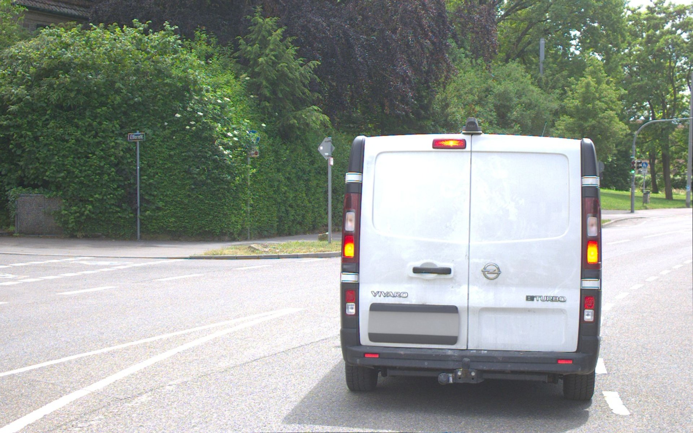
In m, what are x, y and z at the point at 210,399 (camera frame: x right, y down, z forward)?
(-0.96, 1.34, 8.94)

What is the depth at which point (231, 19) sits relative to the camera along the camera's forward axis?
44264 millimetres

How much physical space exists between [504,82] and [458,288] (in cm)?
4668

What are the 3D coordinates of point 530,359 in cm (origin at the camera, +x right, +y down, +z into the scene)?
(124, 98, 823)

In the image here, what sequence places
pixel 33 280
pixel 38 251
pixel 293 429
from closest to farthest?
pixel 293 429, pixel 33 280, pixel 38 251

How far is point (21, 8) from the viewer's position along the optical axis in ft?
114

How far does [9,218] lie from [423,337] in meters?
26.2

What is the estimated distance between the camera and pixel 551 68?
207 ft

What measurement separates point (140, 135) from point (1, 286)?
1267 centimetres

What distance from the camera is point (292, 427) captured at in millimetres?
8076

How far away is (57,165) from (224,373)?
2250 centimetres

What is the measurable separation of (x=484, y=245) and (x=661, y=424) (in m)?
1.75

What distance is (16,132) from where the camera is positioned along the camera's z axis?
3176 cm

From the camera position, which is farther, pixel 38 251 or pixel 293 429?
pixel 38 251

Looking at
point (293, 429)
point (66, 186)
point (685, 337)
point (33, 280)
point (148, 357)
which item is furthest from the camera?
point (66, 186)

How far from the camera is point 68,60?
31750mm

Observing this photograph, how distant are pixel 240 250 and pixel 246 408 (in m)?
20.1

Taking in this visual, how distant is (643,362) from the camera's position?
1153cm

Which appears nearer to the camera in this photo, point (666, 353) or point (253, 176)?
point (666, 353)

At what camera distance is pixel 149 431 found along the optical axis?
7.85 m

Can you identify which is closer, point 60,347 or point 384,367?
point 384,367

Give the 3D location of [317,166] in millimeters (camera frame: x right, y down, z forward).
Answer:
(-812, -1391, 37714)

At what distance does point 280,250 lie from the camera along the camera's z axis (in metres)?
28.8
